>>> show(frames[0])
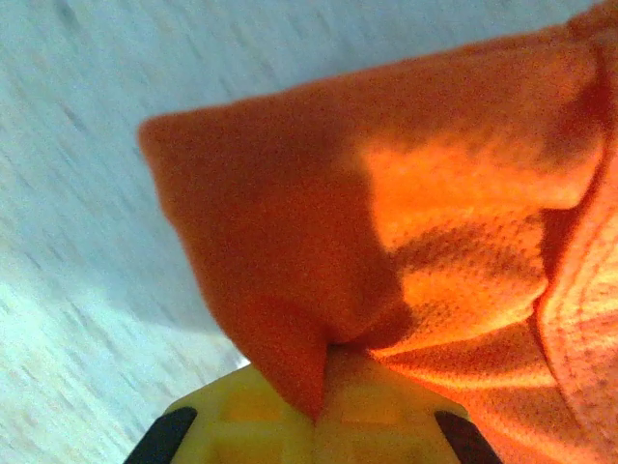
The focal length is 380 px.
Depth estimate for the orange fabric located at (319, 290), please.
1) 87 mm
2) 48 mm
1
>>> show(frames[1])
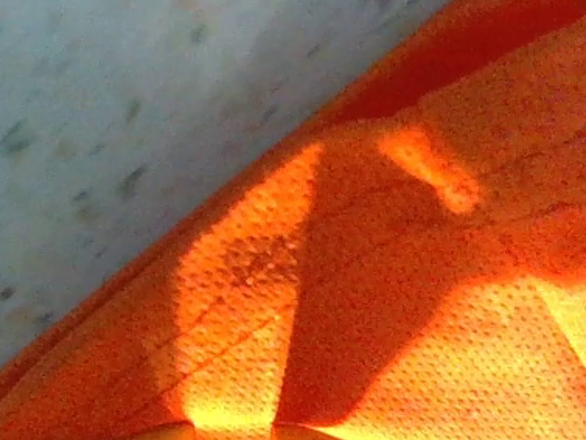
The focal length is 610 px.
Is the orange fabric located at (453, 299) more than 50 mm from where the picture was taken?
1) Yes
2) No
1
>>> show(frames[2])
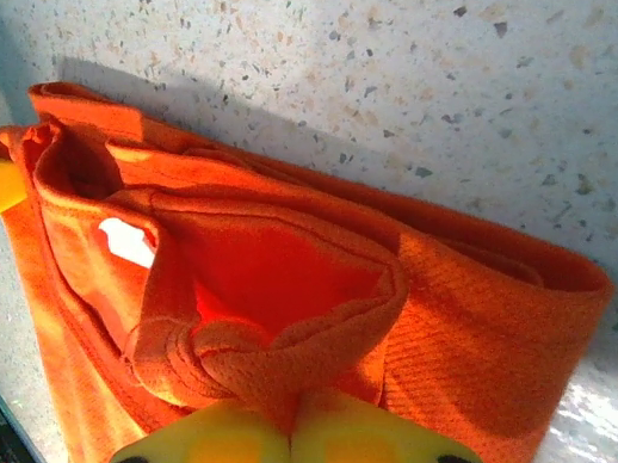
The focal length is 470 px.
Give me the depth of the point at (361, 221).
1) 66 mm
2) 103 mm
2
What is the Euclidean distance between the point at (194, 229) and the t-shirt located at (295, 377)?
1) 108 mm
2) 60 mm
2
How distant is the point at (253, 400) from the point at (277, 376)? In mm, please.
6 mm.
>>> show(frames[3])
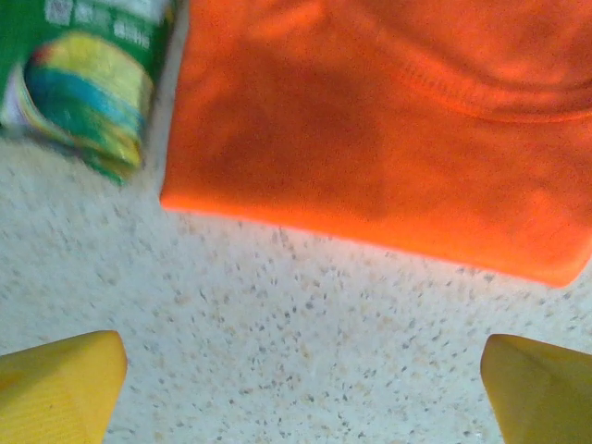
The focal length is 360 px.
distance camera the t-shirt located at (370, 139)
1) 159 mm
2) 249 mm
1
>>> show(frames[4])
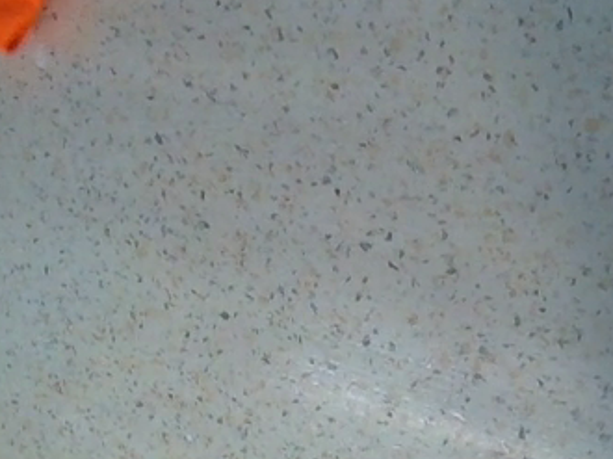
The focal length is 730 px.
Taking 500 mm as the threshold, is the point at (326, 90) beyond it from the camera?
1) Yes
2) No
2
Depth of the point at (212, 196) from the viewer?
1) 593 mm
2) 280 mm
2
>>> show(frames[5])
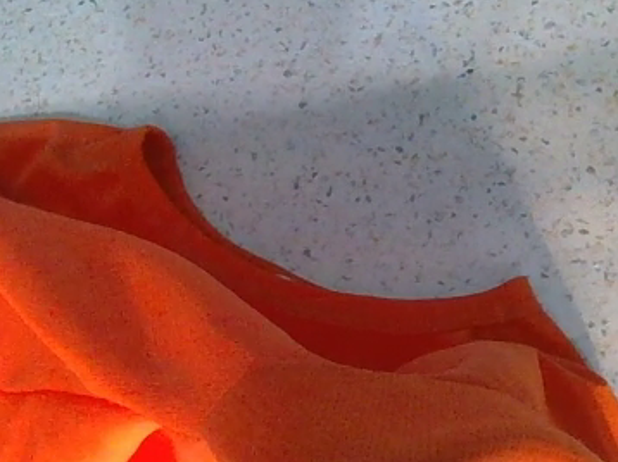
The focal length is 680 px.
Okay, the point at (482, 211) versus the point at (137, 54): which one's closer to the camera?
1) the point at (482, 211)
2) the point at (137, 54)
1
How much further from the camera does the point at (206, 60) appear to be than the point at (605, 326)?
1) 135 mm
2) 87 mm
2
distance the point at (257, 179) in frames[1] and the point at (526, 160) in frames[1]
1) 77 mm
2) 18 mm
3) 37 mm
3
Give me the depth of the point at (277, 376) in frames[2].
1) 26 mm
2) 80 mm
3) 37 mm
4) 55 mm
2
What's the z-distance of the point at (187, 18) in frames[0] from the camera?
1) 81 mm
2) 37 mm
1
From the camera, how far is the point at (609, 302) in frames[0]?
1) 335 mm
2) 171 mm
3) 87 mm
3
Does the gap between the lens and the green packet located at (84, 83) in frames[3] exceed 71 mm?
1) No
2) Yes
2
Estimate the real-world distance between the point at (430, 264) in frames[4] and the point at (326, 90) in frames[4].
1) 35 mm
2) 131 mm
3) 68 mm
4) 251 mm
3
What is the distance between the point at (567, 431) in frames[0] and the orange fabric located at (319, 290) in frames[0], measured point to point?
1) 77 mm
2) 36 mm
1
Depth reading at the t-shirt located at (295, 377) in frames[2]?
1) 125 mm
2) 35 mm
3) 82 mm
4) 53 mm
3
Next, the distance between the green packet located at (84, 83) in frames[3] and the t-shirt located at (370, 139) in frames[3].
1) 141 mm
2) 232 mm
1
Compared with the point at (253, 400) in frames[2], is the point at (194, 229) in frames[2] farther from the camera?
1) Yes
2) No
1
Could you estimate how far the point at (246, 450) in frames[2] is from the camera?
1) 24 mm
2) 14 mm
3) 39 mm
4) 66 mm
4
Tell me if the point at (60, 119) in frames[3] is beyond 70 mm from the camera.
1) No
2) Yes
2
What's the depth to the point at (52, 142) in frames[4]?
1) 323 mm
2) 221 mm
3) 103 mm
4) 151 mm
1
